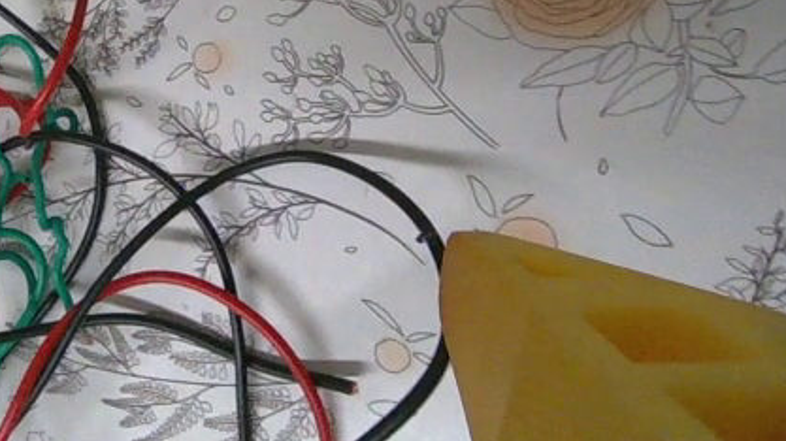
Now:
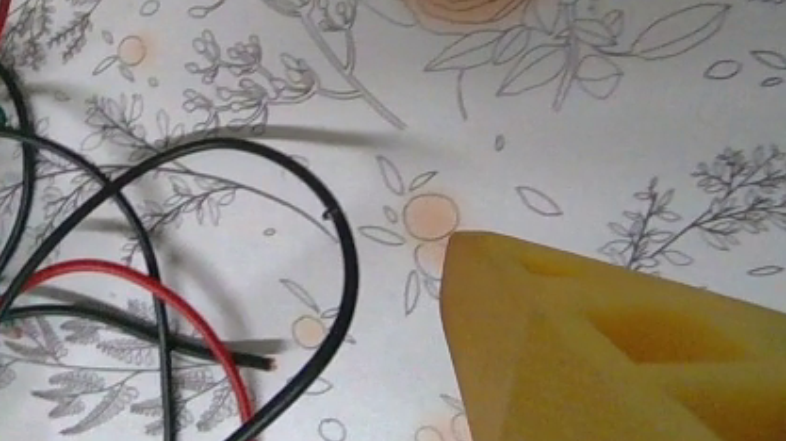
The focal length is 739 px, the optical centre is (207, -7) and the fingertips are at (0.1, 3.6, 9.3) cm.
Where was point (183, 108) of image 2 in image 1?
[261, 118]
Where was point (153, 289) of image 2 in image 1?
[229, 303]
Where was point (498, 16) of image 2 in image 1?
[602, 31]
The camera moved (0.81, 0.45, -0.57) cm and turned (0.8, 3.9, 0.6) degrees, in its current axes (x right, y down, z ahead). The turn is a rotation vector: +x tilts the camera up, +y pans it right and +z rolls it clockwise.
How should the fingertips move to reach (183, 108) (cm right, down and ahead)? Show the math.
Match in image 1: (261, 118)
Lens distortion: small
With the camera's turn undone = (261, 118) rotated by (-0.8, -3.9, -0.6) degrees = (212, 128)
Disparity in x = 212 - 183 = 29 px
Pixels from centre = 212 - 207 = 5 px
Depth = (focal length × move right - pixels from centre × move ahead) / disparity = (739 × 0.81 - 5 × (-0.57)) / 29 = (598.59 - (-2.85)) / 29 = 601.44 / 29 = 20.7 cm
Right of the camera = (x - centre x) × depth / focal length = (183 - 207) × 20.7 / 739 = -0.7 cm
Down from the camera = (y - centre y) × depth / focal length = (108 - (-7)) × 20.7 / 739 = 3.2 cm
Offset = (right, down, depth) - fingertips = (-0.7, 3.2, 20.7) - (0.1, 3.6, 9.3) = (-0.8, -0.4, 11.4) cm
Would the fingertips close on that exact spot? no
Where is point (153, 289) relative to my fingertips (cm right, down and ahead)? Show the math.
Match in image 1: (229, 303)
Lens distortion: small
With the camera's turn undone = (229, 303) rotated by (-0.8, -3.9, -0.6) degrees = (182, 315)
Disparity in x = 182 - 153 = 29 px
Pixels from centre = 182 - 207 = -25 px
Depth = (focal length × move right - pixels from centre × move ahead) / disparity = (739 × 0.81 - (-25) × (-0.57)) / 29 = (598.59 - 14.25) / 29 = 584.34 / 29 = 20.1 cm
Right of the camera = (x - centre x) × depth / focal length = (153 - 207) × 20.1 / 739 = -1.5 cm
Down from the camera = (y - centre y) × depth / focal length = (289 - (-7)) × 20.1 / 739 = 8.1 cm
Offset = (right, down, depth) - fingertips = (-1.5, 8.1, 20.1) - (0.1, 3.6, 9.3) = (-1.6, 4.5, 10.8) cm
Would the fingertips close on that exact spot? no
